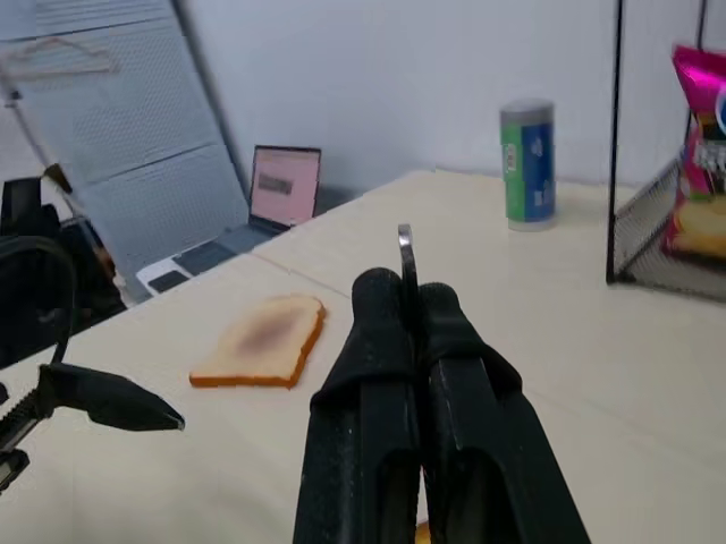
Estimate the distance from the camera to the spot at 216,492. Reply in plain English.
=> The depth of the spot at 216,492 is 30.5 cm.
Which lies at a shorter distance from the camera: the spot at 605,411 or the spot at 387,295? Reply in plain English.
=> Of the spot at 387,295 and the spot at 605,411, the one nearer the lens is the spot at 387,295.
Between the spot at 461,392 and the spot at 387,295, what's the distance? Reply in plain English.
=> The distance of the spot at 461,392 from the spot at 387,295 is about 3.1 cm.
